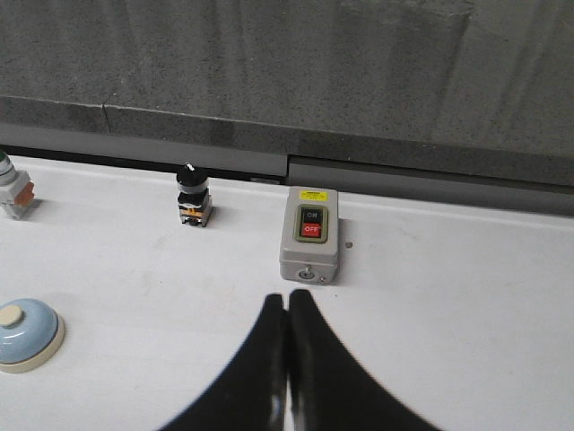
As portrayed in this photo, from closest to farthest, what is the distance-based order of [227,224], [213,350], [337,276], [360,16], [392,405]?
[392,405] → [213,350] → [337,276] → [227,224] → [360,16]

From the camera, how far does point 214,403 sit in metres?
0.067

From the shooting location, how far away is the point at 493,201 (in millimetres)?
567

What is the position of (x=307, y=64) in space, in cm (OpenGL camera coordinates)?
(3.3, 20.3, -63.9)

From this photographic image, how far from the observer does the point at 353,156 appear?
1.738ft

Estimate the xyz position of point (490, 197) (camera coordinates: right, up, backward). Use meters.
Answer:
(0.261, 0.009, -0.564)

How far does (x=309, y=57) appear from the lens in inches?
25.77

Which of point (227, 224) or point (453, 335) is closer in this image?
point (453, 335)

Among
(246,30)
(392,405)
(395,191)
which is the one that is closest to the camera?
(392,405)

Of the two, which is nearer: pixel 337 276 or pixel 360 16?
pixel 337 276

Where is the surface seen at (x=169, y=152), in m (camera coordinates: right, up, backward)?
(-0.151, 0.069, -0.579)

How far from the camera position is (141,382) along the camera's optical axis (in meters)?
0.383

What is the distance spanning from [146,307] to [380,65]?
0.461 m

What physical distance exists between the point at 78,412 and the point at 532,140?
539mm

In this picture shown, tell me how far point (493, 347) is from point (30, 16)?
792mm

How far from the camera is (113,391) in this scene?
0.376 metres

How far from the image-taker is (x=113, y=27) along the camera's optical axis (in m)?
0.692

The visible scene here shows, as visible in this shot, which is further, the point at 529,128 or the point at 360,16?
the point at 360,16

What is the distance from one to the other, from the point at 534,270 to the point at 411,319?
0.166 metres

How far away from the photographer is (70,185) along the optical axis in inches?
22.09

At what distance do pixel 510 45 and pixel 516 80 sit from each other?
0.134 metres

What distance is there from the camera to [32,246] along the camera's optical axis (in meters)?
0.487

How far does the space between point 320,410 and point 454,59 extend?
2.322ft
